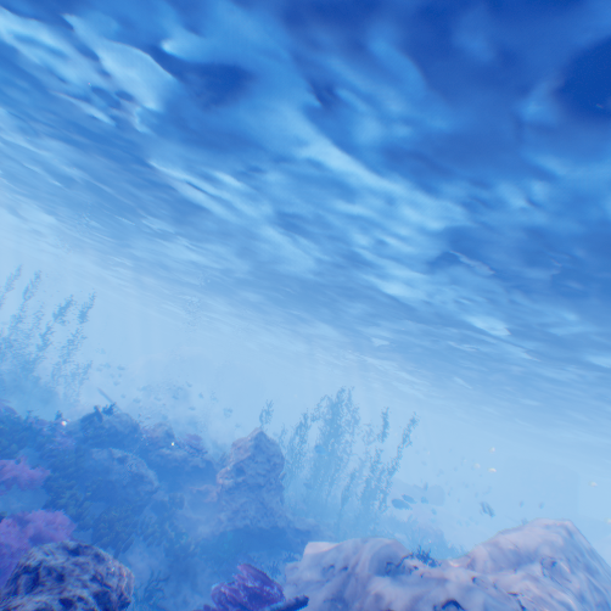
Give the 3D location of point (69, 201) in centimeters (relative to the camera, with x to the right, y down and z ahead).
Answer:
(-1397, -611, 2235)

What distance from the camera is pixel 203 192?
15.8 meters

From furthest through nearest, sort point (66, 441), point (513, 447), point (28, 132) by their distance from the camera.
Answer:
point (513, 447) → point (28, 132) → point (66, 441)

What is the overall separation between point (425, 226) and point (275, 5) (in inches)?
297

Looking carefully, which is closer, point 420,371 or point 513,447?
point 420,371

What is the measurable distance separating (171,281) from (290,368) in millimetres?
36751

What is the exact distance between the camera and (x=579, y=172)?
916 centimetres

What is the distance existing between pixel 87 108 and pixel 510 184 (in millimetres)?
13011

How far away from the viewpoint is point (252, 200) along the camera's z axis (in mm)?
15031

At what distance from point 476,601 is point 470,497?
50454 mm

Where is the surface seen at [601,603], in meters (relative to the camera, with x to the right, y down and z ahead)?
(7.26, 7.37, 9.78)

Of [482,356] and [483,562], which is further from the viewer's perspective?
[482,356]

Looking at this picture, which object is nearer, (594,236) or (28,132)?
(594,236)

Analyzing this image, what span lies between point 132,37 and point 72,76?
11.4ft

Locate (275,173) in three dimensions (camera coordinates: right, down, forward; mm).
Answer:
(-1023, -4220, 12863)

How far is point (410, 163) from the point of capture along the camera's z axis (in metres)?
10.5

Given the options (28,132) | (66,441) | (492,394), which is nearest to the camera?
(66,441)

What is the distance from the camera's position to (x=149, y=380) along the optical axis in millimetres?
46382

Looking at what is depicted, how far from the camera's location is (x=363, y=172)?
11427 mm

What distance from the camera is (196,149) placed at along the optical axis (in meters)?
13.0

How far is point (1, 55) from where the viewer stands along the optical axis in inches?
457

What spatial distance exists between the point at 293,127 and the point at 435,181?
399 centimetres

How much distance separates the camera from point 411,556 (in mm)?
9126
